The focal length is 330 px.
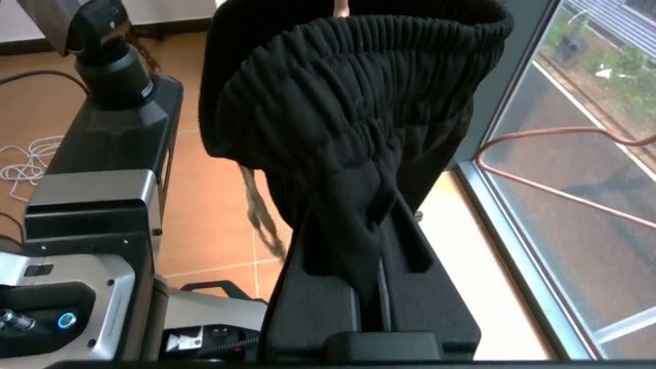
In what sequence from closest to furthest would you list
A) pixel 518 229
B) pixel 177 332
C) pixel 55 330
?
pixel 55 330
pixel 177 332
pixel 518 229

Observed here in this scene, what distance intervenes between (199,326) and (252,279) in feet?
1.019

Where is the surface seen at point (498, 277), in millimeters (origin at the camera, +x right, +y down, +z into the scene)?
(627, 332, 1187)

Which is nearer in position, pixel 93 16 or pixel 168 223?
pixel 93 16

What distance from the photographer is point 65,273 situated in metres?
0.363

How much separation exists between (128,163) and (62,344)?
0.216 m

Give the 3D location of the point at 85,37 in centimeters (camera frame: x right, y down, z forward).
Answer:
(-28.6, -17.7, 39.0)

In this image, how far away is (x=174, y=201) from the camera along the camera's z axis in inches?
55.07

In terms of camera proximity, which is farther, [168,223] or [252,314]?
[168,223]

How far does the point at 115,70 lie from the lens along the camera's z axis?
43.5cm

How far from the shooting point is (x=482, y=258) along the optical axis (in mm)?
1238

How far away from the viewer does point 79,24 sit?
0.379 m

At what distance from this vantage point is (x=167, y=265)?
122.6 centimetres

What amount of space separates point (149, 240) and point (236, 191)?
3.444ft

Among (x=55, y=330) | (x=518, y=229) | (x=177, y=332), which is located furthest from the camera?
(x=518, y=229)

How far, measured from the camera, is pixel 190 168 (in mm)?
1516

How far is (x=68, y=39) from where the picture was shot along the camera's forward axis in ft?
1.283

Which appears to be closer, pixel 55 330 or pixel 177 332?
pixel 55 330

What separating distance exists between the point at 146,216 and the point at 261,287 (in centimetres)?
85.2

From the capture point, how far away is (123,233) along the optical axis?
40.7cm

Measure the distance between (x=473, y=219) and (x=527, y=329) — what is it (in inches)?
16.99

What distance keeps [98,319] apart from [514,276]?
49.68 inches

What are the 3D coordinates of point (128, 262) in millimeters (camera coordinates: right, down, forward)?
(-234, 92, 390)
